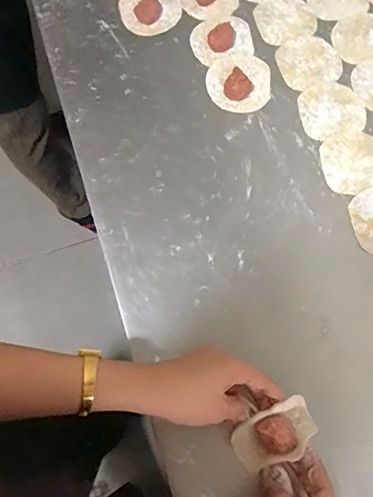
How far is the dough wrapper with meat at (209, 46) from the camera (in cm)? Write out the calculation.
Opposite edges: (191, 48), (250, 32)
Real size: about 8.1 cm
Apparent size = sqrt((250 - 191)^2 + (48 - 32)^2) = 61 px
Focal length: about 460 px
Distance from the camera = focal length * real size / apparent size = 460 * 8.1 / 61 = 61.1 cm
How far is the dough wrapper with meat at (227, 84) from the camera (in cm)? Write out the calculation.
Opposite edges: (205, 83), (271, 83)
Real size: about 8.2 cm
Apparent size = 271 - 205 = 66 px
Distance from the camera = focal length * real size / apparent size = 460 * 8.2 / 66 = 57.2 cm
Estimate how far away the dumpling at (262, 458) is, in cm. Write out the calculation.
Opposite edges: (236, 456), (313, 419)
Real size: about 7.9 cm
Apparent size = sqrt((313 - 236)^2 + (456 - 419)^2) = 85 px
Distance from the camera = focal length * real size / apparent size = 460 * 7.9 / 85 = 42.8 cm
